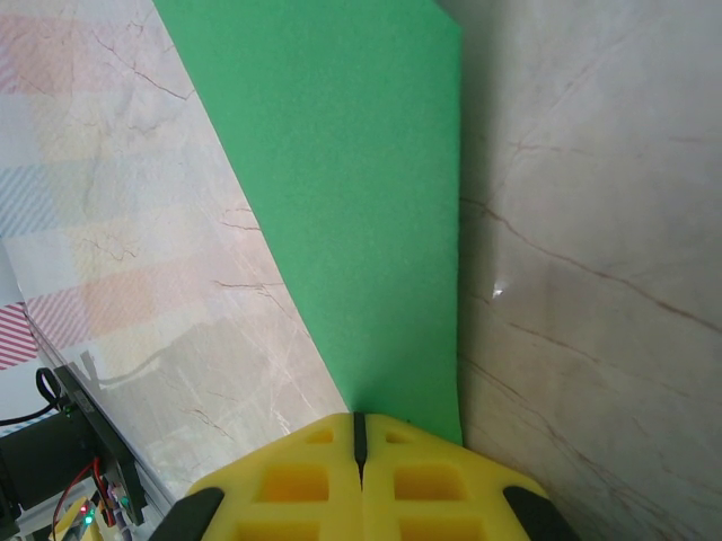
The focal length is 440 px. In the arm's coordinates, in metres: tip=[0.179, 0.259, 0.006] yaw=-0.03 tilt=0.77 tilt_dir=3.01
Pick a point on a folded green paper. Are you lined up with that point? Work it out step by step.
Folded green paper: pixel (339, 192)
Spot straight below the gripper: (372, 432)
Gap right in the picture: about -0.004 m
Gap up in the picture: about 0.052 m
Picture right, in the arm's axes = (cos(yaw), sin(yaw)) = (cos(-0.03), sin(-0.03)) = (1.000, -0.030)
Picture up, in the arm's axes = (-sin(yaw), cos(yaw)) = (0.030, 1.000)
Move = gap right * picture right + gap up * picture up = -0.004 * (1.000, -0.030) + 0.052 * (0.030, 1.000) = (-0.002, 0.052) m
Target = tip + move = (0.179, 0.259) + (-0.002, 0.052) = (0.177, 0.311) m
Distance to move = sqrt((-0.002)^2 + 0.052^2) = 0.052 m
Lined up (within 0.02 m)? 0.052 >= 0.02, so no
